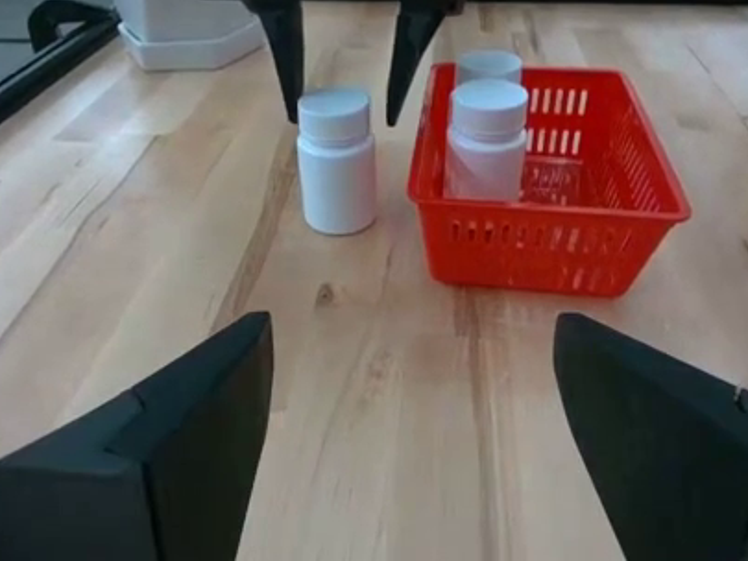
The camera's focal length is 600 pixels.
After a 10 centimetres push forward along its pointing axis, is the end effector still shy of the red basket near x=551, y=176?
Yes

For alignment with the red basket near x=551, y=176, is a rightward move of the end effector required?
Yes

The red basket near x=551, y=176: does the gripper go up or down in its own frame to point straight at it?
Down

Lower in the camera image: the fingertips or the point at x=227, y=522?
The point at x=227, y=522

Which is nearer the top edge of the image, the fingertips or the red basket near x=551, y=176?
The red basket near x=551, y=176

